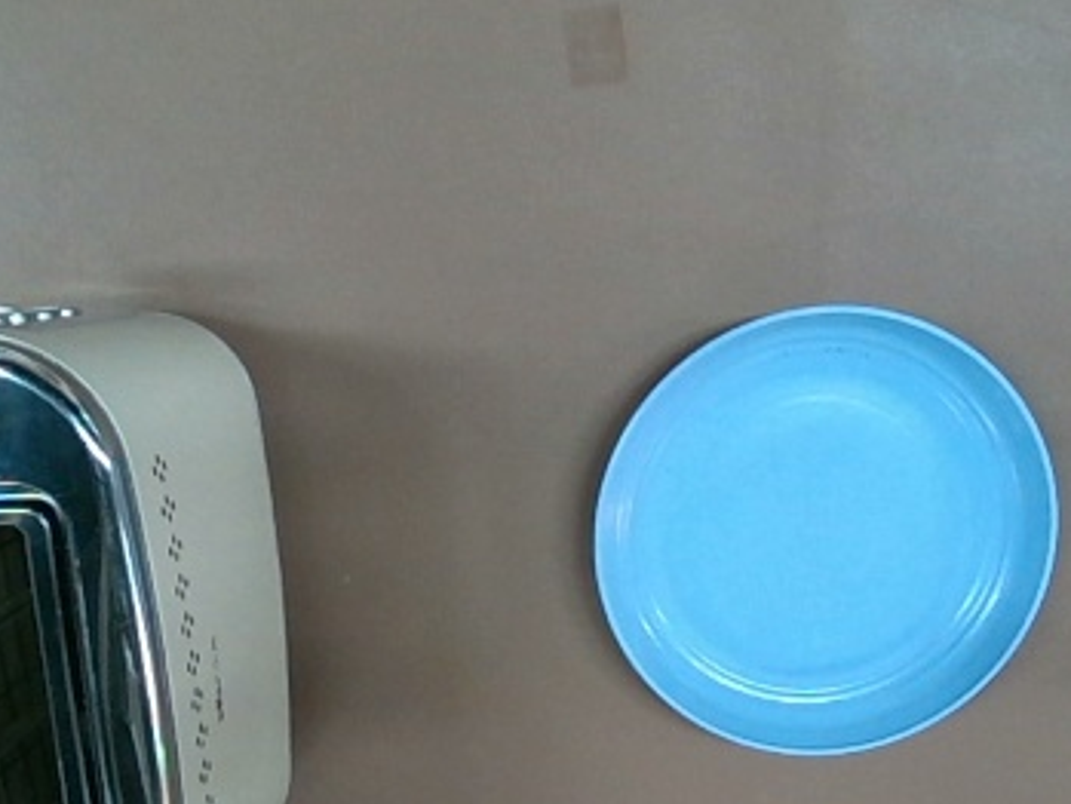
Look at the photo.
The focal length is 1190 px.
Operator: Imagine the robot picked up the toaster and placed it at the blue plate seen at [833, 501]. Would it have moved the object closer to the camera or farther from the camera?
Robot: farther
Operator: Which way must the toaster move to reach the blue plate seen at [833, 501], left or right?
Robot: right
Operator: I need to know whether the blue plate seen at [833, 501] is too wide for fingers that open to 42 centimeters. Is it? Reply YES or NO.
Robot: NO
